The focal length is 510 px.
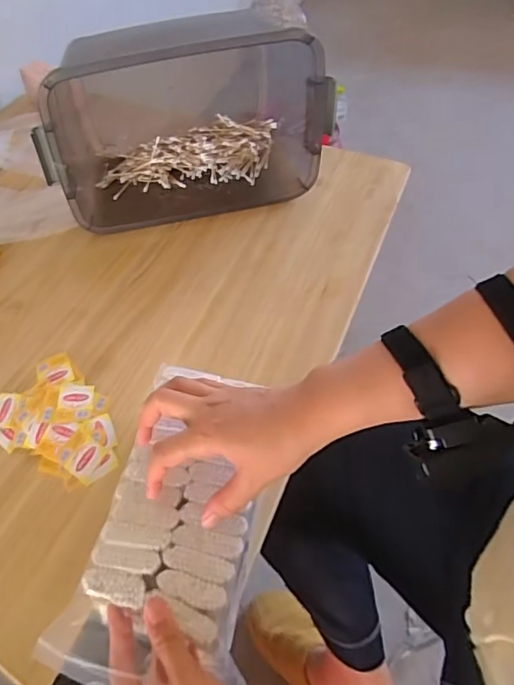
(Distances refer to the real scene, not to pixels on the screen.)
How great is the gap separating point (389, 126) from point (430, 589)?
1.710m

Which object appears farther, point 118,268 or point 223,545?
point 118,268

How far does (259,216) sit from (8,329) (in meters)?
0.381

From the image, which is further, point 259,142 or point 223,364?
point 259,142

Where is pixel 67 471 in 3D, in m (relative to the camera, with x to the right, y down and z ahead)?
(-0.199, 0.128, 0.538)

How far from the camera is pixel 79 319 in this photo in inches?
25.27

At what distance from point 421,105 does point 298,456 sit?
1.918 meters

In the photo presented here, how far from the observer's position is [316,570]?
28.90 inches

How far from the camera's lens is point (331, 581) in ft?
2.394

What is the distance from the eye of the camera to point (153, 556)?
1.434 ft

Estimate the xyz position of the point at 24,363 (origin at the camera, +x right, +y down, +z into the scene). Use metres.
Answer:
(-0.284, 0.023, 0.599)

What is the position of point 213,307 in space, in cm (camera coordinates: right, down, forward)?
(-6.0, -5.0, 66.2)

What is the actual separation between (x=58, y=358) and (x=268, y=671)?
0.633 metres

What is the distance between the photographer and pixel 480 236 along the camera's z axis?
1.547 metres

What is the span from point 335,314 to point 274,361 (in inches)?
4.10

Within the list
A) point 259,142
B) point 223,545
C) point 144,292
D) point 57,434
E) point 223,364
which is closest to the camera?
point 223,545

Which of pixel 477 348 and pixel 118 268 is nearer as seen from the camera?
pixel 477 348

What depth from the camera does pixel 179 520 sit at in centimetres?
45.1

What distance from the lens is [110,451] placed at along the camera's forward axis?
0.548 meters

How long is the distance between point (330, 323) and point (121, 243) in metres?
0.317

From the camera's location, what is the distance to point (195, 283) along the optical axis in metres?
0.682

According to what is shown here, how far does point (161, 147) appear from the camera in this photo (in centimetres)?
78.3

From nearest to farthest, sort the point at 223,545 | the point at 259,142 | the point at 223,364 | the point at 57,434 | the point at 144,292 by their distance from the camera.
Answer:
the point at 223,545 → the point at 57,434 → the point at 223,364 → the point at 144,292 → the point at 259,142
